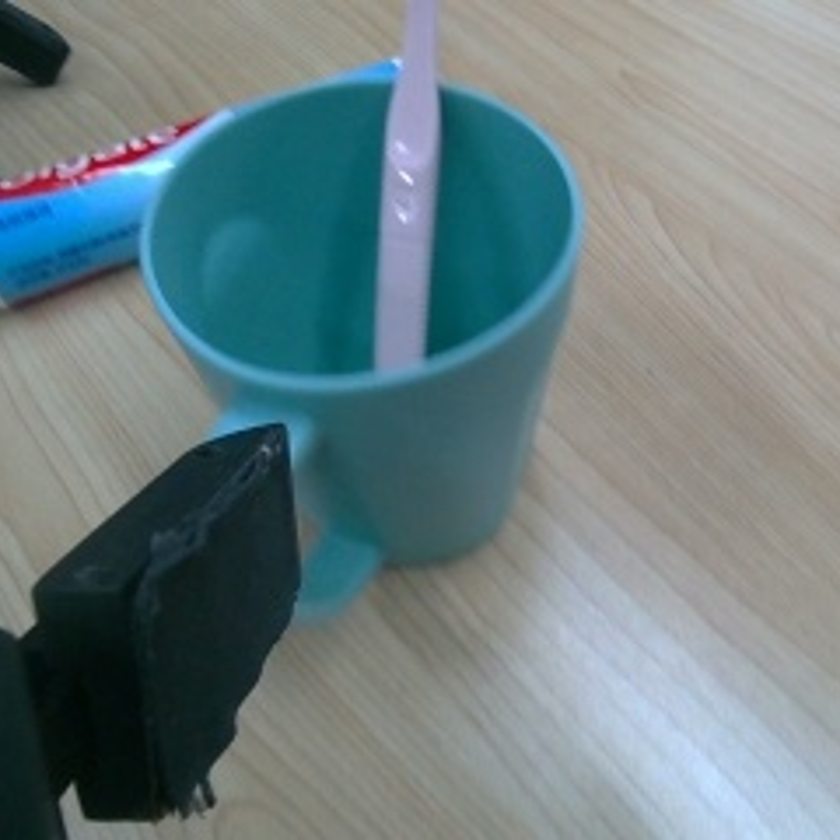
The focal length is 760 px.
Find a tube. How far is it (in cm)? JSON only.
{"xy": [33, 232], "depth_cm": 24.4}
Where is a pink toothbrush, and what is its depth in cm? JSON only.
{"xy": [414, 117], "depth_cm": 16.7}
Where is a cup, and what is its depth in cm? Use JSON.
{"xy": [407, 435], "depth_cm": 14.7}
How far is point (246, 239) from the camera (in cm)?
18.1
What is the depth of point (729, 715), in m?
0.197
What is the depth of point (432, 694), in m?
0.198
